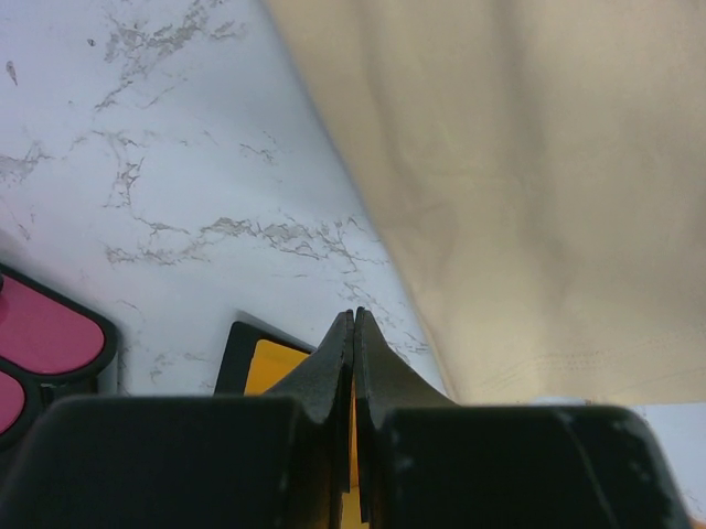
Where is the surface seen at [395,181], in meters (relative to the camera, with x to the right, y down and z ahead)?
(0.016, -0.038, 0.197)

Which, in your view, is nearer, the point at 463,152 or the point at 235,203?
the point at 463,152

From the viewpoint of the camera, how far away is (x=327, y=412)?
0.220ft

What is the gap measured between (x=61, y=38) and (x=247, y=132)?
4.21 inches

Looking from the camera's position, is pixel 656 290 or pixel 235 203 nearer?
pixel 656 290

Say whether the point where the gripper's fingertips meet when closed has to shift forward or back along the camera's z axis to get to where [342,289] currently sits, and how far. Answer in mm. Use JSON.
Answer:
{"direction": "forward", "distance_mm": 85}

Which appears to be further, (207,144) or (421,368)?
(421,368)

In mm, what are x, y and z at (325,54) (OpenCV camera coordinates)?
(-14, -88, 179)

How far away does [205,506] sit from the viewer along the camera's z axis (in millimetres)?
29

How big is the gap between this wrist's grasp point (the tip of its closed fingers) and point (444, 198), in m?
0.08

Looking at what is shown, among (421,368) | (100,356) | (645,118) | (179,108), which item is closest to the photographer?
(645,118)

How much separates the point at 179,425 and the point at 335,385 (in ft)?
0.17

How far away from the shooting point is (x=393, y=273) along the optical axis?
220 millimetres

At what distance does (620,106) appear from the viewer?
15.7 centimetres

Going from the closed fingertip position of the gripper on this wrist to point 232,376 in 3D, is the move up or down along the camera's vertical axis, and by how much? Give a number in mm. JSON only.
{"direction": "down", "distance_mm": 53}

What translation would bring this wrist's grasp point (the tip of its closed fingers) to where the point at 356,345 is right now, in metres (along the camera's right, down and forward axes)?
(0.001, 0.001, -0.041)

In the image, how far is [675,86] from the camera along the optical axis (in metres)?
0.15

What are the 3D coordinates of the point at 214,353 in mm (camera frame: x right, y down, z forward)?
(-98, 59, 293)

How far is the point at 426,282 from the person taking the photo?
21.7 cm

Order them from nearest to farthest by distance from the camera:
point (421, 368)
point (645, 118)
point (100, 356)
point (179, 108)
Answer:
point (645, 118), point (179, 108), point (421, 368), point (100, 356)

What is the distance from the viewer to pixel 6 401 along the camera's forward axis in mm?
243

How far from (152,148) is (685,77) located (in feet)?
0.77

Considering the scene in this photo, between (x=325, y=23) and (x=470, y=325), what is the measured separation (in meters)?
0.15

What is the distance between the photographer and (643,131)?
0.16 m

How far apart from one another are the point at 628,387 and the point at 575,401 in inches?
1.02

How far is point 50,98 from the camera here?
23.3cm
